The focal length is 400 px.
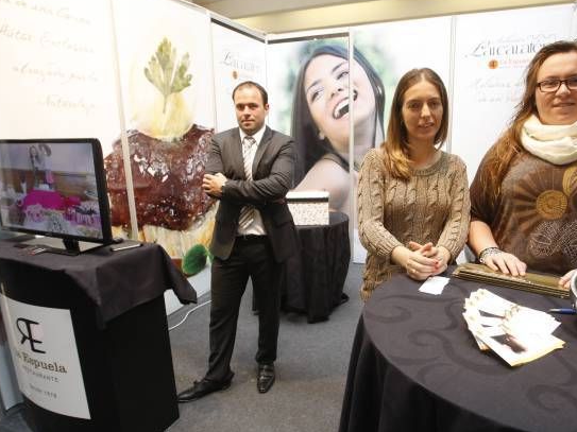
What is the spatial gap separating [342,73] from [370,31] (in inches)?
19.9

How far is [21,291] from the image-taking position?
6.09 ft

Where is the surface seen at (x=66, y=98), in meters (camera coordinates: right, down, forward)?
(-1.29, -0.69, 2.60)

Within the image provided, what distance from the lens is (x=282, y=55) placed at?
15.3 ft

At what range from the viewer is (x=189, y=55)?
3541mm

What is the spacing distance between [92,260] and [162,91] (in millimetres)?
1918

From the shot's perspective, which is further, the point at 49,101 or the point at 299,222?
the point at 299,222

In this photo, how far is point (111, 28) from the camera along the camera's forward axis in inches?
114

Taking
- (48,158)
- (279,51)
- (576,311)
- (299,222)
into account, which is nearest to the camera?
(576,311)

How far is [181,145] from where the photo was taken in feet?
11.4

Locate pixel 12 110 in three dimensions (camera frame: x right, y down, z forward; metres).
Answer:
(-1.39, -0.53, 2.29)

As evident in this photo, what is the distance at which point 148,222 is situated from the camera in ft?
10.6

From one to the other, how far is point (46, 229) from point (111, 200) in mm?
980

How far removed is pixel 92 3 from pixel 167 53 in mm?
649

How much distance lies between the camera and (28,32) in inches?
93.3

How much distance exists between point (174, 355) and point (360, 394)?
2085mm

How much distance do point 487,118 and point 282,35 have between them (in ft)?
7.95

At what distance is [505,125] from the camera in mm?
3682

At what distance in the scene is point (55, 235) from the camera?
196 centimetres

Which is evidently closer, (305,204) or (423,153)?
(423,153)

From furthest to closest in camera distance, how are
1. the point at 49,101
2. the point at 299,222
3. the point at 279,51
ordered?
the point at 279,51
the point at 299,222
the point at 49,101

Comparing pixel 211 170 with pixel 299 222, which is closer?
pixel 211 170

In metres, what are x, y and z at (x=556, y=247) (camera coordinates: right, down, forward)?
(0.91, 0.11, 1.25)
